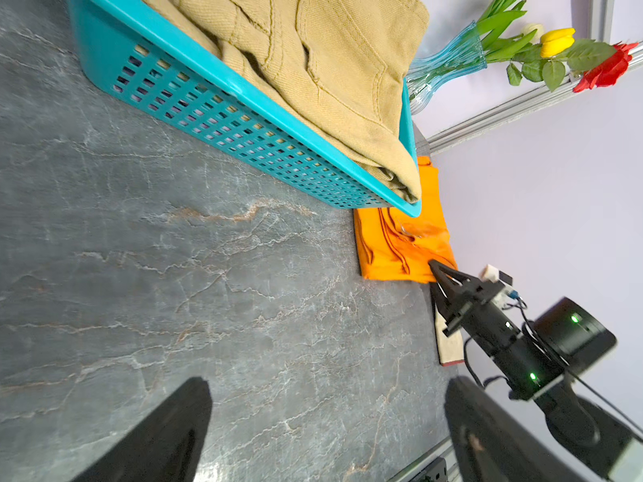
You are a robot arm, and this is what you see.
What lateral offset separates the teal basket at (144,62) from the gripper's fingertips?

Looks like 3.9 in left.

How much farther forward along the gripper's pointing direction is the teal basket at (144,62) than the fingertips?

Still 4.4 in.

